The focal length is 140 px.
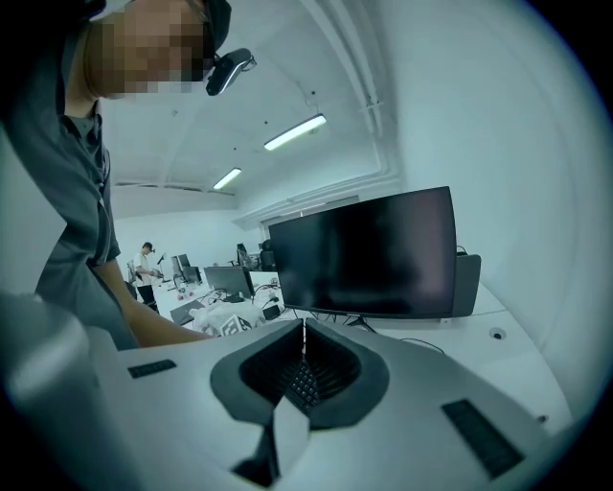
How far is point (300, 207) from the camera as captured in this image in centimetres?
370.0

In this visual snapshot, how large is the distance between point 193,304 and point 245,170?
3.676 m

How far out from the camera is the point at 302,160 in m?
3.097

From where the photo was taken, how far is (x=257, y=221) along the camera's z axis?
4.665 meters

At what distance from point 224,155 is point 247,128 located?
960 millimetres

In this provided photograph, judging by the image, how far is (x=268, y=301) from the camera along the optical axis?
0.813m

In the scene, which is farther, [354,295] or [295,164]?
[295,164]

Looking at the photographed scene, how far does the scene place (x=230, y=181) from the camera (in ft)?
12.777

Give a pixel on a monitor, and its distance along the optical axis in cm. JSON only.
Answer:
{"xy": [369, 250], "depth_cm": 39.5}

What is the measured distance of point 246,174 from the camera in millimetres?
3706

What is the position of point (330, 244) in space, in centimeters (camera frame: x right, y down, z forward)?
(7.8, -0.8, 45.3)

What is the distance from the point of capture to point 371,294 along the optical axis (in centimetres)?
41.0

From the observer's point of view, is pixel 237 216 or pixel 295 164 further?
pixel 237 216

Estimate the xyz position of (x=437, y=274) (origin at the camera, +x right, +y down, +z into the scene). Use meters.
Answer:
(0.351, 0.076, 0.307)

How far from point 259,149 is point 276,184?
3.195ft

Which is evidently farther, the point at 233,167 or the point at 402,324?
the point at 233,167

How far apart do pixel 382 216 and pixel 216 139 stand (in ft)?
10.876

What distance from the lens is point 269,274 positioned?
1511 mm
